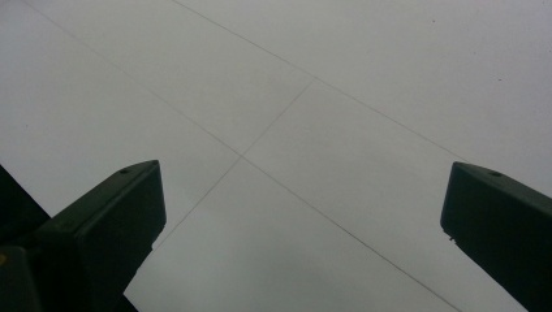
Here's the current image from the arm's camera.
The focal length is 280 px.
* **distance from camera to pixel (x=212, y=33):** 26 cm.
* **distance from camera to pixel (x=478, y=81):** 23 cm.
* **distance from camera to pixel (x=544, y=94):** 22 cm.
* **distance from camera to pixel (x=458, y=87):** 23 cm.
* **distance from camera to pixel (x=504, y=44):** 25 cm.
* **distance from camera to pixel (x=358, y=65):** 24 cm.
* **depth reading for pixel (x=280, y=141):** 21 cm.
